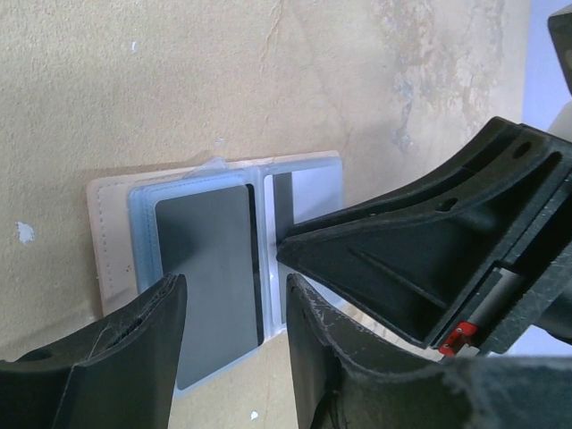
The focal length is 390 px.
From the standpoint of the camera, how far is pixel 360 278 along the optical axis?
183 millimetres

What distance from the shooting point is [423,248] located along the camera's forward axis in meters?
0.17

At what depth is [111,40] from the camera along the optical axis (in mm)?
139

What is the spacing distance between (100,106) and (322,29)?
144mm

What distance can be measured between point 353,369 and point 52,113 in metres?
0.13

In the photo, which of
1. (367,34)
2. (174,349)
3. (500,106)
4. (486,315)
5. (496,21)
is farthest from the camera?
(500,106)

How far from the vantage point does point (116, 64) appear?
0.14 metres

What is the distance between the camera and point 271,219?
198 millimetres

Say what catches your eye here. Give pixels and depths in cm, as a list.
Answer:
- dark grey credit card (210, 259): 17.2 cm

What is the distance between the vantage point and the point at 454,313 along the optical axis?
0.549 feet

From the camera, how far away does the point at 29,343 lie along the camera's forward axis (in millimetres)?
129

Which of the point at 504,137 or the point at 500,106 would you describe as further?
the point at 500,106

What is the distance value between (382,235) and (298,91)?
0.10 meters

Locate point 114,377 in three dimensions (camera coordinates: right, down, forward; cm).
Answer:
(-3.2, 3.0, 6.8)

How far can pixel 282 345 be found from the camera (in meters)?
0.23

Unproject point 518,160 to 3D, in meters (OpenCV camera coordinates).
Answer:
(0.086, -0.020, 0.150)

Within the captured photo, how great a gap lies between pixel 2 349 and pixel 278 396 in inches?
6.29

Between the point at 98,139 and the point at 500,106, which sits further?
the point at 500,106
